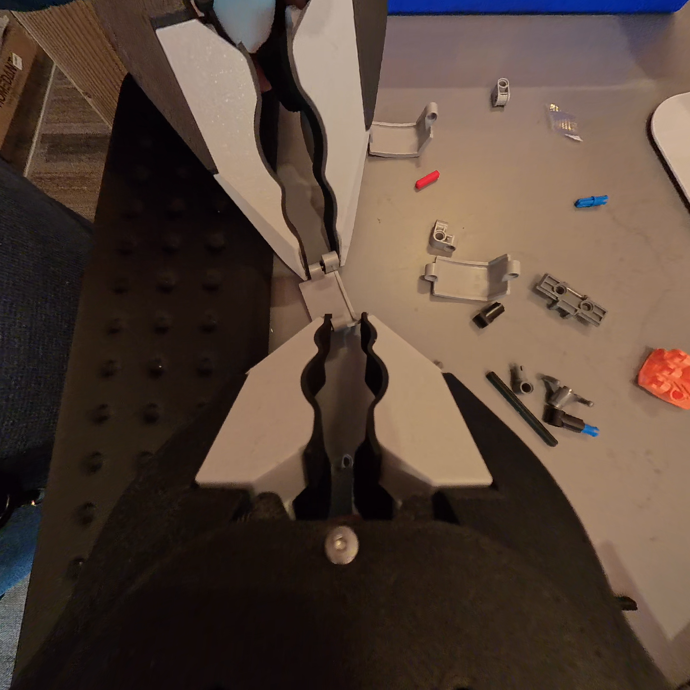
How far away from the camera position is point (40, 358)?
139mm

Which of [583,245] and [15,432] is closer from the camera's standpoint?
[15,432]

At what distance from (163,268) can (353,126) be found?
0.378 ft

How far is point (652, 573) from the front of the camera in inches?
5.41

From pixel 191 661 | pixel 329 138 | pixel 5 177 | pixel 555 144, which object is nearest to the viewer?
pixel 191 661

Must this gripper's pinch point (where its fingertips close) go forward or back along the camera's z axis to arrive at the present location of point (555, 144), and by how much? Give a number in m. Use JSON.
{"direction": "forward", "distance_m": 0.036}

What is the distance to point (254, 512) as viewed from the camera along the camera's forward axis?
58 mm

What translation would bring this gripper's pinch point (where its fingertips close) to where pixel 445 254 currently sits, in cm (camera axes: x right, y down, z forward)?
(6.0, -4.0, 2.2)

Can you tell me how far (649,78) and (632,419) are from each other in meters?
0.233

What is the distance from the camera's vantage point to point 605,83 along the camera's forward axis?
19.8cm

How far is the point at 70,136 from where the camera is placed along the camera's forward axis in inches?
59.73

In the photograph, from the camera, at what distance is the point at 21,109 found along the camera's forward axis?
1.515 m

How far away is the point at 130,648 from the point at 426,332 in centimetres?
15.4

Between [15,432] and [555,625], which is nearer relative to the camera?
[555,625]

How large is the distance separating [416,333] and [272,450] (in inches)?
4.56

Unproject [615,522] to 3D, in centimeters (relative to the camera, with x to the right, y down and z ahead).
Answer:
(13.3, 8.7, 14.2)

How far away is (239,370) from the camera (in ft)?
0.466

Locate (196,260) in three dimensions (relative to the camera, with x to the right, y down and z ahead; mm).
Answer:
(-78, -45, 152)

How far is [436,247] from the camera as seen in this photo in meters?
0.173

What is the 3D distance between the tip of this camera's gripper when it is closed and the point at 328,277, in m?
0.031

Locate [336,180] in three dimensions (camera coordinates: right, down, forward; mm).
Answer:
(-4, -74, 131)

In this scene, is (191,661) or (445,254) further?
(445,254)

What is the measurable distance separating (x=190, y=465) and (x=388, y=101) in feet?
0.800

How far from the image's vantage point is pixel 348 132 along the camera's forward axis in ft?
0.400

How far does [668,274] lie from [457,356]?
0.442ft

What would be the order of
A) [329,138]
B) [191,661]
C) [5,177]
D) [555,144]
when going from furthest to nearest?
[555,144] > [5,177] > [329,138] > [191,661]

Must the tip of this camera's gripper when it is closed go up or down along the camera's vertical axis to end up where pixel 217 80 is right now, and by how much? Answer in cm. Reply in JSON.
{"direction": "up", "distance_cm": 7.7}
